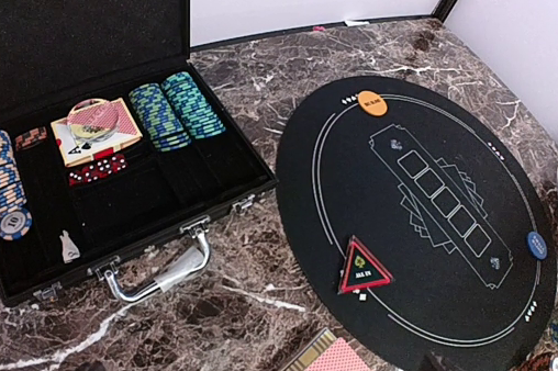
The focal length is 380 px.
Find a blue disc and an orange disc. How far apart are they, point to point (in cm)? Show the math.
Blue disc: pixel (536, 244), depth ~ 46.9 cm
Orange disc: pixel (370, 101), depth ~ 55.0 cm
Difference in the image plane ~ 34.1 cm
Depth difference = 55.0 - 46.9 = 8.1 cm
Distance = sqrt(difference in the image plane**2 + depth difference**2) = sqrt(34.1**2 + 8.1**2) = 35.0 cm
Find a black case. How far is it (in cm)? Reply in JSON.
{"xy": [48, 14], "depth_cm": 32.6}
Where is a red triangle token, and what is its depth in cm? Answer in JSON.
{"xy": [364, 272], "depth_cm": 38.7}
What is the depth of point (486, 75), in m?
0.719
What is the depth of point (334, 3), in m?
0.654
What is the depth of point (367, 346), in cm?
34.7
